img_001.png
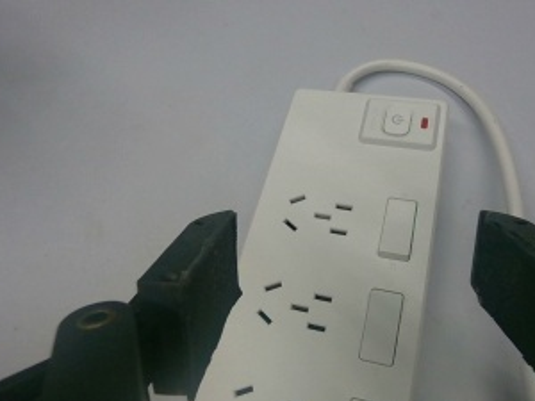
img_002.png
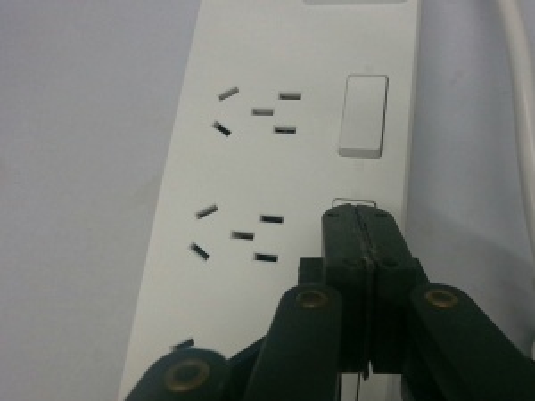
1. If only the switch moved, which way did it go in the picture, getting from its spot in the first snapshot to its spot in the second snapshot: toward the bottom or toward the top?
toward the top
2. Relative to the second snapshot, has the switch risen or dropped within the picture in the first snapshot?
dropped
